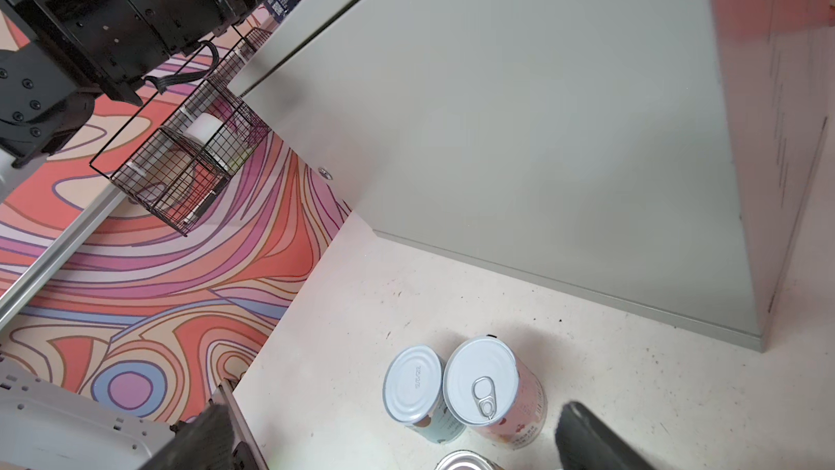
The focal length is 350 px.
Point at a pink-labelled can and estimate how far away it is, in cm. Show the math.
Position in the image: (494, 394)
Edge pixels: (465, 424), (524, 365)
Size in the image = √((524 - 465)² + (424 - 365)²) = 83 px
True size ≈ 6.9 cm
Depth = focal length · true size / size in the image = 350 · 6.9 / 83 = 29.1 cm
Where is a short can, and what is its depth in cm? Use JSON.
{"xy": [415, 404], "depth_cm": 34.2}
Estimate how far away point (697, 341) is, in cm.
28.0
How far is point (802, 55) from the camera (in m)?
0.220
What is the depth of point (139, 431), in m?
0.395
